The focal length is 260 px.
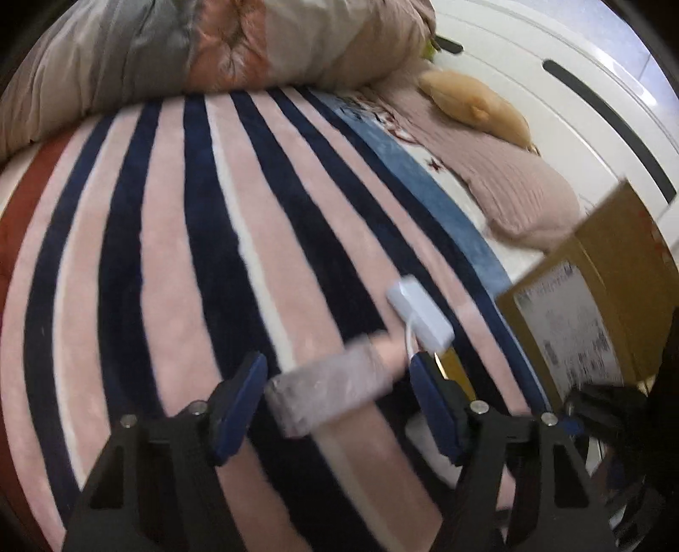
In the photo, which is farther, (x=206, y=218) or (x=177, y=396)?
(x=206, y=218)

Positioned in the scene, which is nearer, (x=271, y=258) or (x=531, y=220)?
(x=271, y=258)

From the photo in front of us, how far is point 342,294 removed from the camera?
0.542ft

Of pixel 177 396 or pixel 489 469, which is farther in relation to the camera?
pixel 177 396

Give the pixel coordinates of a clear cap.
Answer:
(331, 390)

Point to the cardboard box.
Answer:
(594, 319)

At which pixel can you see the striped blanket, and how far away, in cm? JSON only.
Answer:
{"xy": [169, 254], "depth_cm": 13.7}

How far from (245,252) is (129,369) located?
100 millimetres

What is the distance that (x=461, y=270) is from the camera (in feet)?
0.743

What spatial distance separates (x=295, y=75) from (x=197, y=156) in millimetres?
289

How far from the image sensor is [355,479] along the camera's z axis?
10.6cm

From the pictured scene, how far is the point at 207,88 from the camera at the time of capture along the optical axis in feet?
0.897

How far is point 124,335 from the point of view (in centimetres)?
10.2

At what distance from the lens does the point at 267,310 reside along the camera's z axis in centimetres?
14.2

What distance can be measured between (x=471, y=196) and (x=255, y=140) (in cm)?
29.4

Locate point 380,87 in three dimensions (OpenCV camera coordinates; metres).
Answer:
(0.093, -0.441, 0.445)

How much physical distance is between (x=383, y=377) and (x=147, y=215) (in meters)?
0.187

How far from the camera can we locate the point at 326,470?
0.343 feet

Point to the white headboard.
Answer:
[551, 85]

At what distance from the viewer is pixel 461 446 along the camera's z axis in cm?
6.1

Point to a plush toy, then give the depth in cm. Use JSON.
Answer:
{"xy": [479, 106], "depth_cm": 30.2}

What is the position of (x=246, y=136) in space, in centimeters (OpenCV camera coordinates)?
(-10.2, -16.7, 24.0)
